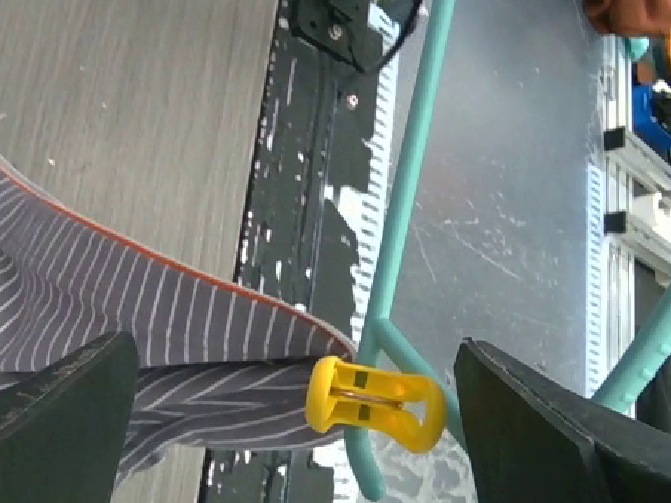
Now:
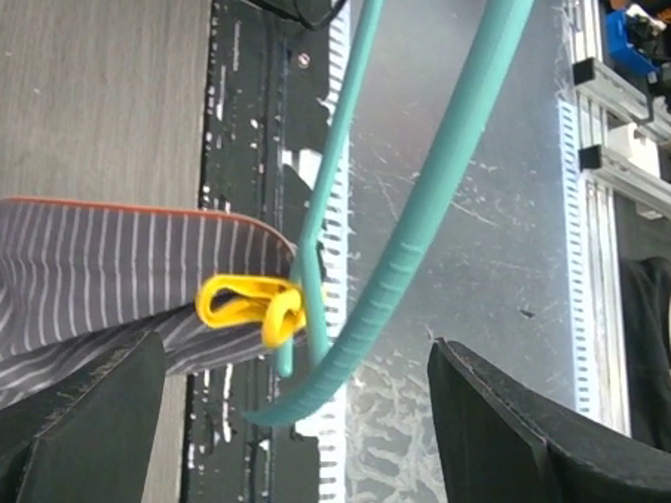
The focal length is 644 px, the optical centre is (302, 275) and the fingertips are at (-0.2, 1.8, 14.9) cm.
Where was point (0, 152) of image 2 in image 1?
[65, 158]
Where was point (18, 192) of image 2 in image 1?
[76, 197]
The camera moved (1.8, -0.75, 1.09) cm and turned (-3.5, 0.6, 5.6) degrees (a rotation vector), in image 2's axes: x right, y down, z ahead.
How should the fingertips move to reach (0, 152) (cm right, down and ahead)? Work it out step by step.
In image 1: (65, 158)
Lens distortion: small
Without the rotation = (65, 158) rotated by (3.5, -0.6, -5.6) degrees = (42, 141)
Disparity in x = 42 − 0 = 42 px
Pixels from centre = 42 − 302 = -260 px
Depth = (focal length × move right − pixels from centre × move ahead) ÷ disparity = (644 × 1.8 − (-260) × 1.09) ÷ 42 = (1159.2 − (-283.4)) ÷ 42 = 1442.6 ÷ 42 = 34.3 cm
Right of the camera = (x − centre x) × depth ÷ focal length = (0 − 302) × 34.3 ÷ 644 = -16.1 cm
Down from the camera = (y − centre y) × depth ÷ focal length = (152 − 275) × 34.3 ÷ 644 = -6.6 cm
From the fingertips = (right, down, depth) − fingertips = (-16.1, -6.6, 34.3) − (-0.2, 1.8, 14.9) = (-15.9, -8.4, 19.4) cm
Would closing now pinch that exact spot? no
